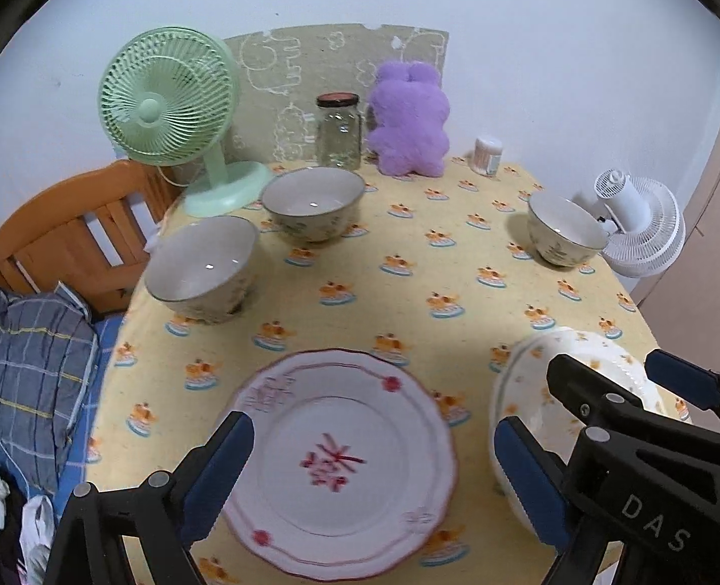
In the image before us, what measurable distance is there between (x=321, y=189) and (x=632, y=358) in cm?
42.7

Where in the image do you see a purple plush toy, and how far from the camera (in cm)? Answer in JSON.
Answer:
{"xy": [409, 122], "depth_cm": 46.2}

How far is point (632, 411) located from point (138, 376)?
15.01 inches

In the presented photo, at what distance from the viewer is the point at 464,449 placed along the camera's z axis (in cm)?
22.1

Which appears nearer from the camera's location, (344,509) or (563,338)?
(344,509)

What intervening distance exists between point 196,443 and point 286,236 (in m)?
0.281

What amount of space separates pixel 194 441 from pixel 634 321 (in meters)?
0.554

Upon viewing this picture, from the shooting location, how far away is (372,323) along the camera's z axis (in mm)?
310

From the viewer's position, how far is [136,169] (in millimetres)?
481

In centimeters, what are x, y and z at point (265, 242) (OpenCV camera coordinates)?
(-12.6, -6.8, 40.1)

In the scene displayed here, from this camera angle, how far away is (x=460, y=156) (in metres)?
0.614

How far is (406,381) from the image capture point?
0.232 m

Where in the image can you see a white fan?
[642, 223]

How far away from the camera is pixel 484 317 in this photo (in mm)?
315

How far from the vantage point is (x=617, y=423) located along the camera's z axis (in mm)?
60

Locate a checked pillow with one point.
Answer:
(26, 369)

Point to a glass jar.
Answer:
[338,132]

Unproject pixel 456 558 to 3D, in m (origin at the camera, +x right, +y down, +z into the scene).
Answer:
(0.071, 0.195, 0.158)

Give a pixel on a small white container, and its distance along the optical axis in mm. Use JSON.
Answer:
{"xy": [488, 155], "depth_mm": 519}

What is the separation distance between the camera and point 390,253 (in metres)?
0.382

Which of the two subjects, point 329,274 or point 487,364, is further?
point 329,274

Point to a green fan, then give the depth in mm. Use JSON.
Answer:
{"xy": [168, 102], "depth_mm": 272}

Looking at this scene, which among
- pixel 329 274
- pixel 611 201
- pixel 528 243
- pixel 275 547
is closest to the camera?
pixel 275 547
